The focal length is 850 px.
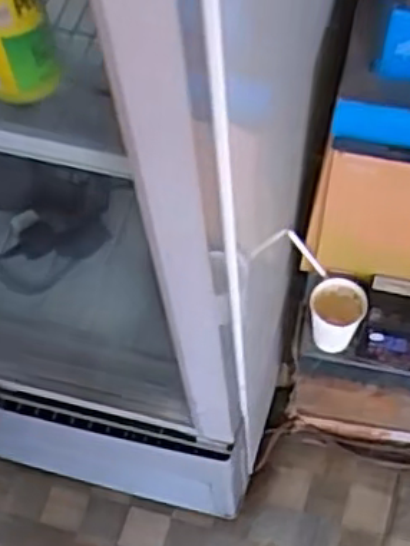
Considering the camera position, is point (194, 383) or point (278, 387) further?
point (278, 387)

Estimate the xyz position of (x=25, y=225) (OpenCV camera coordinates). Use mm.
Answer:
(-234, -59, 1139)

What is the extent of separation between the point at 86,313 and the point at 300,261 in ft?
0.96

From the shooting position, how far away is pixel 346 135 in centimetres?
92.3

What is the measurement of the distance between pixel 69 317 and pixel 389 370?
17.07 inches

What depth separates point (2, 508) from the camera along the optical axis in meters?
1.31

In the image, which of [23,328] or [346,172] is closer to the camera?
[346,172]

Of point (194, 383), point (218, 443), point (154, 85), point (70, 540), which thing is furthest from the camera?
point (70, 540)

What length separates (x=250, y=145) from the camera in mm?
956

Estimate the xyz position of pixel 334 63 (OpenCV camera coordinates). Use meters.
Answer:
(0.138, -0.218, 0.937)

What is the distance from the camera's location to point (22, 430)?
1.16 meters

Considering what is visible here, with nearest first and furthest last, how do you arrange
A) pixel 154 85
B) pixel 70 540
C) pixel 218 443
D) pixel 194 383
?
pixel 154 85, pixel 194 383, pixel 218 443, pixel 70 540

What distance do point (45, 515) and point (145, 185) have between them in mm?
851

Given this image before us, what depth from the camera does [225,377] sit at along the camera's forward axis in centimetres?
94.3

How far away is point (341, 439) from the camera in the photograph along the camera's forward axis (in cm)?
132.4

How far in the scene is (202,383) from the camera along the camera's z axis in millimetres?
898

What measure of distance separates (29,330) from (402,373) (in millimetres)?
492

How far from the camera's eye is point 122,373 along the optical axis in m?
1.04

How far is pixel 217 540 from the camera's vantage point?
1.26m

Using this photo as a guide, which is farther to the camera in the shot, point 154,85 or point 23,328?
point 23,328

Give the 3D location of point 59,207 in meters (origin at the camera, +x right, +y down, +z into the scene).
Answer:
(-0.189, -0.083, 1.141)

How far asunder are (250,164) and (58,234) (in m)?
0.30

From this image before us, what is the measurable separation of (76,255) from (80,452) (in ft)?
0.88
